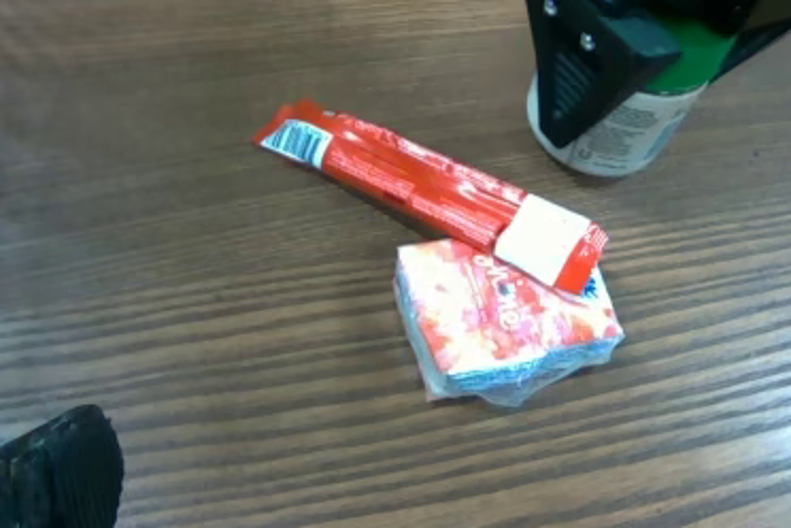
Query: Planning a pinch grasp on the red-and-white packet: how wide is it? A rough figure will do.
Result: Maybe 1 inch.
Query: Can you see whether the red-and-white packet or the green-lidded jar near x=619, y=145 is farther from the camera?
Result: It would be the green-lidded jar.
